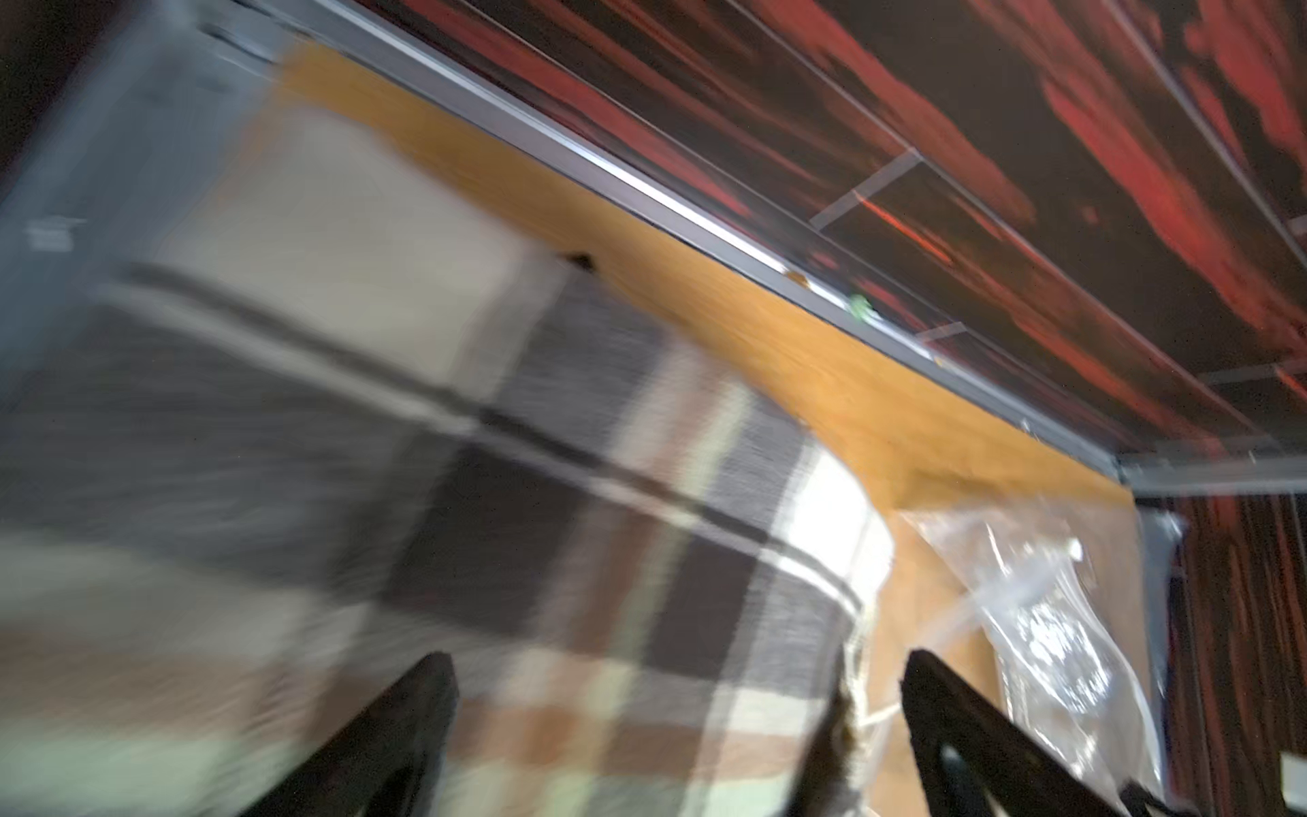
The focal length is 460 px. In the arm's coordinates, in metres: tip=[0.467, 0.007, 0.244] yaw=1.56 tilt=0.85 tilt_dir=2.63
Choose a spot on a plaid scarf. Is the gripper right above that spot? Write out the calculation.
Plaid scarf: pixel (565, 536)
Going straight down, the gripper lands at: (565, 618)
Offset right in the image ≈ -0.003 m
Offset up in the image ≈ 0.024 m
Image right, in the arm's axes = (cos(yaw), sin(yaw)) = (cos(1.56), sin(1.56)) = (0.011, 1.000)
Image up, in the arm's axes = (-sin(yaw), cos(yaw)) = (-1.000, 0.011)
Move = offset right · image right + offset up · image up = -0.003 · (0.011, 1.000) + 0.024 · (-1.000, 0.011) = (-0.024, -0.003) m
Goal = tip + move = (0.467, 0.007) + (-0.024, -0.003) = (0.443, 0.004) m
Length of the move = √((-0.024)² + (-0.003)²) = 0.024 m
Lined up (within 0.02 m)? 0.024 ≥ 0.02, so no
